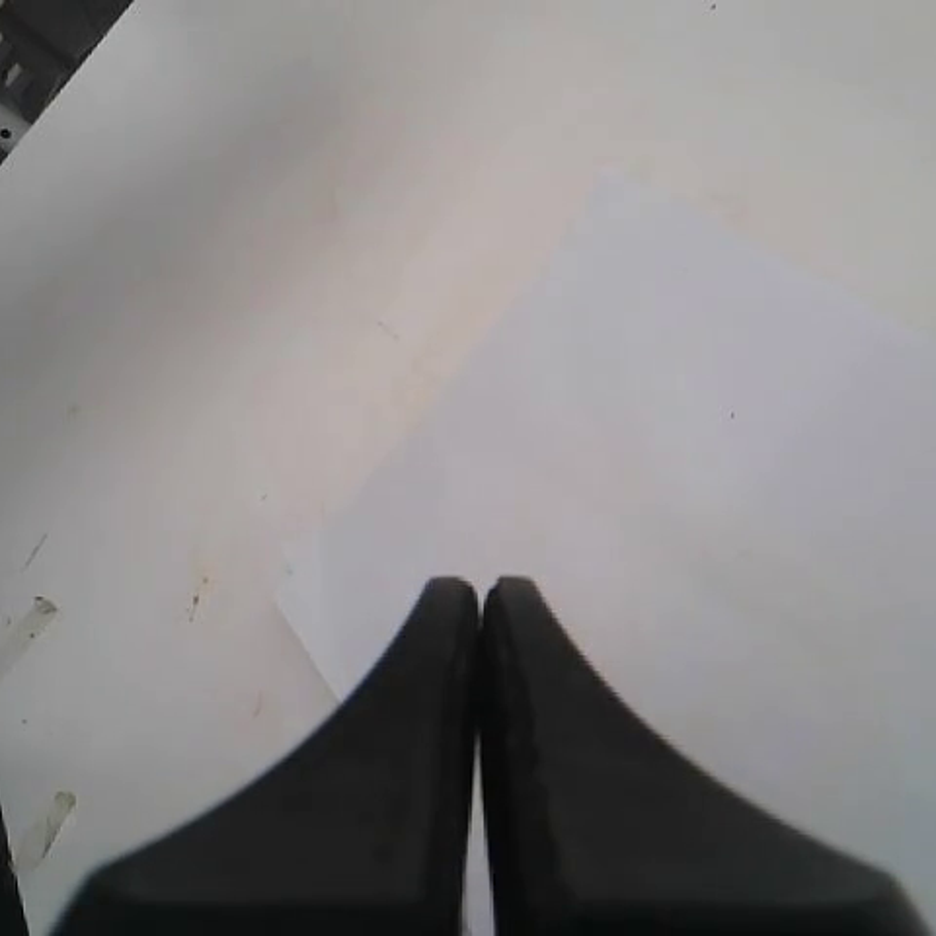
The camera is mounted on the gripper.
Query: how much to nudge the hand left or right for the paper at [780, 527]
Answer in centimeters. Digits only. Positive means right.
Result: +10.1
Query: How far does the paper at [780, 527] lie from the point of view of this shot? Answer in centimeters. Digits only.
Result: 30.9
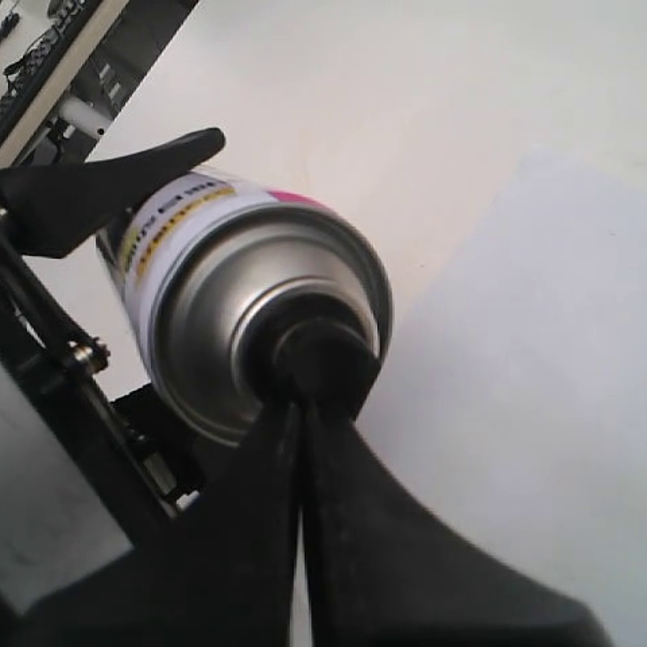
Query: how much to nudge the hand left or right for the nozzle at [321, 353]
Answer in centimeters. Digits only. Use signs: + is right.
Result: +0.4
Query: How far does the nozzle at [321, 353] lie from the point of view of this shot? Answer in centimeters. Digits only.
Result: 12.9
